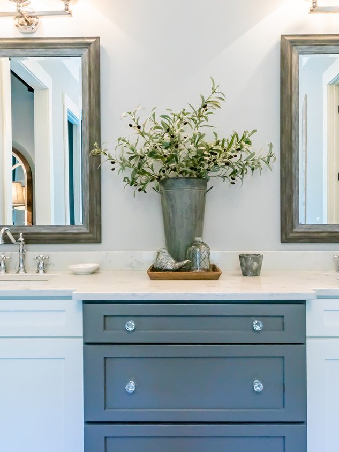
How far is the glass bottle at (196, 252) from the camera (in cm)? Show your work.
Edge pixels: (197, 237), (197, 271)
True span: about 14.4 cm
Span in pixels = 271 - 237 = 34 px
Focal length: about 380 px
Distance from the camera = focal length * true span / span in pixels = 380 * 14.4 / 34 = 160.9 cm
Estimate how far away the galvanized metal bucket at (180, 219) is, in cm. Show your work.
Edge pixels: (182, 177), (182, 261)
True span: about 37.0 cm
Span in pixels = 261 - 177 = 84 px
Distance from the camera = focal length * true span / span in pixels = 380 * 37.0 / 84 = 167.4 cm
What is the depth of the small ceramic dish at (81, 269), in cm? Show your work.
Edge pixels: (68, 268), (99, 266)
True span: about 14.0 cm
Span in pixels = sqrt((99 - 68)^2 + (268 - 266)^2) = 31 px
Distance from the camera = focal length * true span / span in pixels = 380 * 14.0 / 31 = 171.6 cm
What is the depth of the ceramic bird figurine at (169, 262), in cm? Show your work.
Edge pixels: (154, 261), (190, 262)
True span: about 15.2 cm
Span in pixels = sqrt((190 - 154)^2 + (262 - 261)^2) = 36 px
Distance from the camera = focal length * true span / span in pixels = 380 * 15.2 / 36 = 160.4 cm
